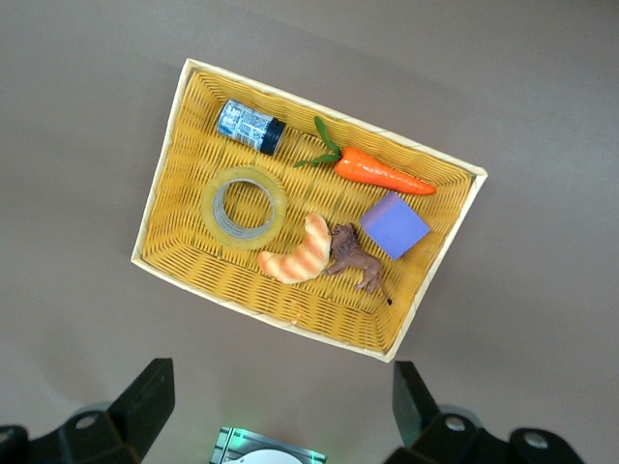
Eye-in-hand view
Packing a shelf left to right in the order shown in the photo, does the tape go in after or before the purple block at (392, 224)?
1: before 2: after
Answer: 1
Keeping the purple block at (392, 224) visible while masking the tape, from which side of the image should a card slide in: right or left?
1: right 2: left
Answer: 2
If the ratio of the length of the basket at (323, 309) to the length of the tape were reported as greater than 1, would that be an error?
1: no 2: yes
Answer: 1
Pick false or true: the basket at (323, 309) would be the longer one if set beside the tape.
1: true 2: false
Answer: 1
